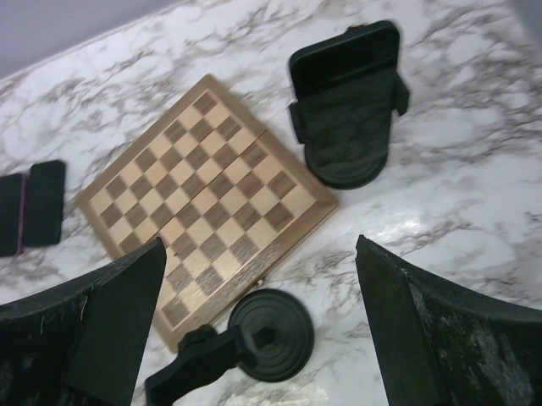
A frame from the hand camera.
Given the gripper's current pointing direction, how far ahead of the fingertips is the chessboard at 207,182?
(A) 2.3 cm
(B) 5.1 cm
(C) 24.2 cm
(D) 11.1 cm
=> C
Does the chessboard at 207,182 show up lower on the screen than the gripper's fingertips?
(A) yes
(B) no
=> B
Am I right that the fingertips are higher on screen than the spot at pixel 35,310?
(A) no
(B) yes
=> B
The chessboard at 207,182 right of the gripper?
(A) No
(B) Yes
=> A
